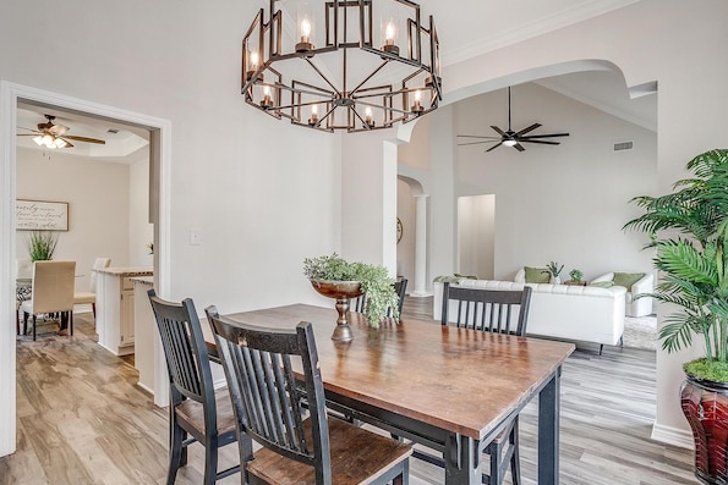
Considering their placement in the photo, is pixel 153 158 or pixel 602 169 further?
pixel 602 169

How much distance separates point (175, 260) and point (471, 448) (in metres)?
2.64

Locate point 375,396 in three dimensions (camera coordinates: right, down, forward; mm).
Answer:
(33, 474, 1200)

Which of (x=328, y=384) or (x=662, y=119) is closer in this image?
(x=328, y=384)

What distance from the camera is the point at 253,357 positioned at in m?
1.18

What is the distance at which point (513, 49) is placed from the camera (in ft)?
10.4

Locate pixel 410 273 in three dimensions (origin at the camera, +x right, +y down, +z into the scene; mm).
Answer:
(1154, 767, 9813)

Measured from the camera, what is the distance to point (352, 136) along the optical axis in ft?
13.9

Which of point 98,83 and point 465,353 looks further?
point 98,83

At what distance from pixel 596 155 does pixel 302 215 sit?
241 inches

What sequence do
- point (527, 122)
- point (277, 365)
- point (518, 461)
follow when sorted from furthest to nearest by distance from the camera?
point (527, 122) → point (518, 461) → point (277, 365)

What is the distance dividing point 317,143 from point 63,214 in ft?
17.2

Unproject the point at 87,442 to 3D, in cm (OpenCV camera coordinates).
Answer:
(-170, 124, 238)

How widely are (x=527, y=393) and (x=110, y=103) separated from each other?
9.87 ft

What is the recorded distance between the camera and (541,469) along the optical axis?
1708mm

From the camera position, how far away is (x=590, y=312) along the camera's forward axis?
418 cm

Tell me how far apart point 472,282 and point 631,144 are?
181 inches

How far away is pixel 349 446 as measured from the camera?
1.41 m

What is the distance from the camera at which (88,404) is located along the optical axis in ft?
9.60

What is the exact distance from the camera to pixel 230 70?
3.34 m

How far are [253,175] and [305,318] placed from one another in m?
1.73

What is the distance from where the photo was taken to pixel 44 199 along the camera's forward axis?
254 inches

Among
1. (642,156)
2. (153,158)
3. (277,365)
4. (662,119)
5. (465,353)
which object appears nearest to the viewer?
(277,365)
